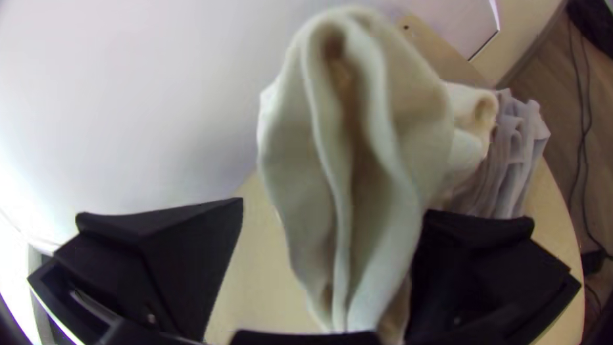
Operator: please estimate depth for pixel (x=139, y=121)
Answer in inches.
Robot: I'd say 14.1 in.
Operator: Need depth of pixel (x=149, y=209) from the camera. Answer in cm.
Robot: It's roughly 66.8 cm from the lens.
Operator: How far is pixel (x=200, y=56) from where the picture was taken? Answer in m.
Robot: Roughly 0.299 m from the viewpoint.
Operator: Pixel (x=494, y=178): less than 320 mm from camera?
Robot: yes
